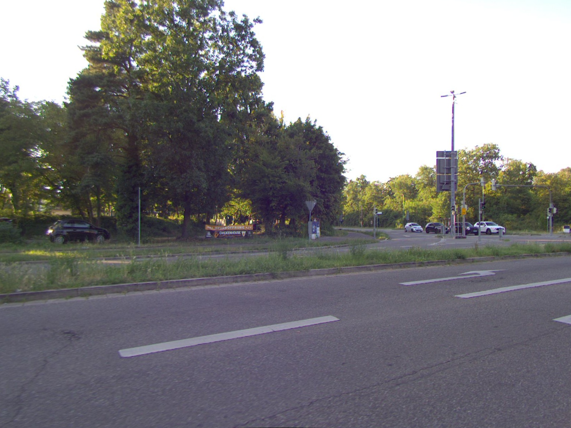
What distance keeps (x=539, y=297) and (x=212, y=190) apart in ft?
68.9

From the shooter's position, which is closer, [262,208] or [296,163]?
[262,208]

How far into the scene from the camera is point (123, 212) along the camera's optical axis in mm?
23468

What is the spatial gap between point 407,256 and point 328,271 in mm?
3298

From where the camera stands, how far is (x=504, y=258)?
492 inches

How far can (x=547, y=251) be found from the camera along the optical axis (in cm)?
1520

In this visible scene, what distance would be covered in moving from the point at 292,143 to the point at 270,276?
1041 inches

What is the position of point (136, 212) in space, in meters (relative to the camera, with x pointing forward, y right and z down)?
(23.36, -9.93, -0.09)

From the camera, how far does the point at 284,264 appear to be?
8.87 meters

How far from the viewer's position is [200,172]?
2107cm

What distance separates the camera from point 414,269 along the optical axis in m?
9.71

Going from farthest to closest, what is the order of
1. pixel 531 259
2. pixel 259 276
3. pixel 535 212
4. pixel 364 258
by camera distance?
pixel 535 212
pixel 531 259
pixel 364 258
pixel 259 276

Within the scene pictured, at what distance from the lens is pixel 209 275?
301 inches

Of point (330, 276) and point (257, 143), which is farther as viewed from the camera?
point (257, 143)

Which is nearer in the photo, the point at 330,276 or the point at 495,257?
the point at 330,276

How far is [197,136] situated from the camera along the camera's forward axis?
2004cm

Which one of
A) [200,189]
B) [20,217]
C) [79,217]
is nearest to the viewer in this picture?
[200,189]

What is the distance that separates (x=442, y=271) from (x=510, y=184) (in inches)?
3369

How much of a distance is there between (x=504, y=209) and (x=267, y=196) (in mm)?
64737

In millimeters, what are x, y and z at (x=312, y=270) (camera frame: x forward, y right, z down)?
(8961, 681, 1400)

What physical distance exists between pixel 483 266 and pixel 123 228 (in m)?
21.8

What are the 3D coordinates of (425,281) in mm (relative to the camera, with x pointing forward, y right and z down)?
(7883, 3146, 1466)

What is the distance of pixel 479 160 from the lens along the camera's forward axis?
79348 mm
